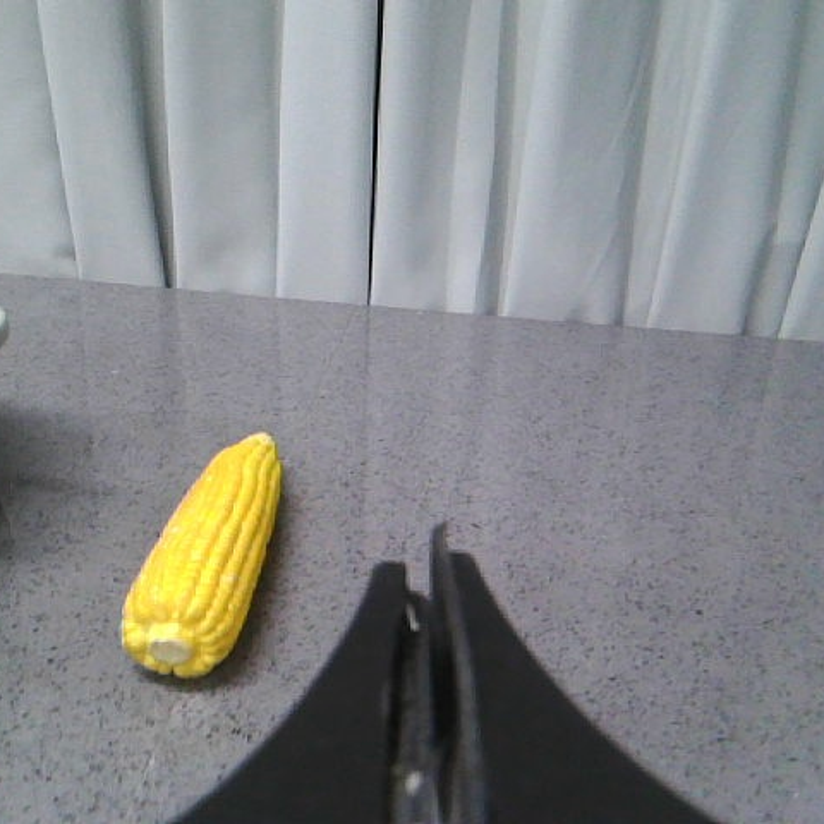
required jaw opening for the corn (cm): 5
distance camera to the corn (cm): 38
